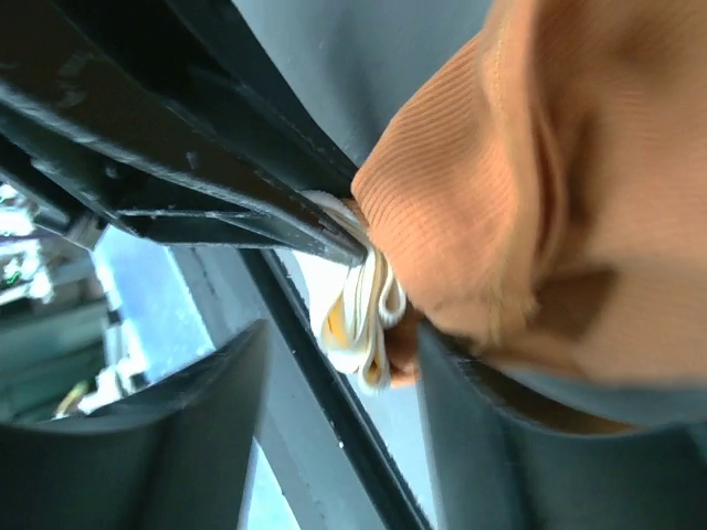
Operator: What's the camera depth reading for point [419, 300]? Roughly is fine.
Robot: 11 cm
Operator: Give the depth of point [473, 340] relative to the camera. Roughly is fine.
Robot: 11 cm
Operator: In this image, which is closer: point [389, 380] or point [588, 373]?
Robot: point [588, 373]
